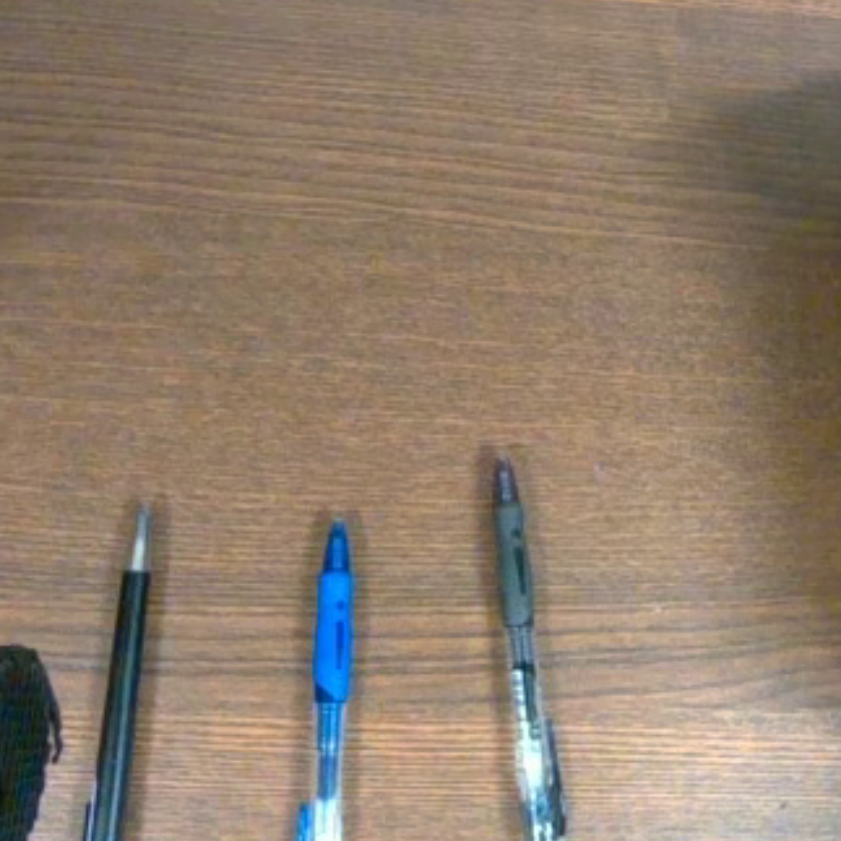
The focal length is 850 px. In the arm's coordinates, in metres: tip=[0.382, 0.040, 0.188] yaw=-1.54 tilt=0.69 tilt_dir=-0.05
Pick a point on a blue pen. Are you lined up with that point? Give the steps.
Blue pen: pixel (331, 644)
Spot straight below the gripper: (426, 621)
Gap right in the picture ≈ -0.030 m
Gap up in the picture ≈ -0.007 m
Picture right, in the arm's axes = (cos(yaw), sin(yaw)) = (cos(-1.54), sin(-1.54)) = (0.031, -1.000)
Picture up, in the arm's axes = (-sin(yaw), cos(yaw)) = (1.000, 0.031)
Move = gap right · picture right + gap up · picture up = -0.030 · (0.031, -1.000) + (-0.007) · (1.000, 0.031) = (-0.008, 0.030) m
Target = tip + move = (0.382, 0.040) + (-0.008, 0.030) = (0.374, 0.070) m
Length of the move = √((-0.008)² + 0.030²) = 0.031 m
Lined up (within 0.02 m)? 0.031 ≥ 0.02, so no
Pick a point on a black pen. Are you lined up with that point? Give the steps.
Black pen: pixel (108, 808)
Spot straight below the gripper: (426, 621)
Gap right in the picture ≈ -0.098 m
Gap up in the picture ≈ -0.058 m
Picture right, in the arm's axes = (cos(yaw), sin(yaw)) = (cos(-1.54), sin(-1.54)) = (0.031, -1.000)
Picture up, in the arm's axes = (-sin(yaw), cos(yaw)) = (1.000, 0.031)
Move = gap right · picture right + gap up · picture up = -0.098 · (0.031, -1.000) + (-0.058) · (1.000, 0.031) = (-0.061, 0.096) m
Target = tip + move = (0.382, 0.040) + (-0.061, 0.096) = (0.321, 0.136) m
Length of the move = √((-0.061)² + 0.096²) = 0.114 m
Lined up (within 0.02 m)? 0.114 ≥ 0.02, so no
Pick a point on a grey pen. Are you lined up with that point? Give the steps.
Grey pen: pixel (535, 730)
Spot straight below the gripper: (426, 621)
Gap right in the picture ≈ 0.037 m
Gap up in the picture ≈ -0.035 m
Picture right, in the arm's axes = (cos(yaw), sin(yaw)) = (cos(-1.54), sin(-1.54)) = (0.031, -1.000)
Picture up, in the arm's axes = (-sin(yaw), cos(yaw)) = (1.000, 0.031)
Move = gap right · picture right + gap up · picture up = 0.037 · (0.031, -1.000) + (-0.035) · (1.000, 0.031) = (-0.034, -0.038) m
Target = tip + move = (0.382, 0.040) + (-0.034, -0.038) = (0.348, 0.002) m
Length of the move = √((-0.034)² + (-0.038)²) = 0.051 m
Lined up (within 0.02 m)? 0.051 ≥ 0.02, so no
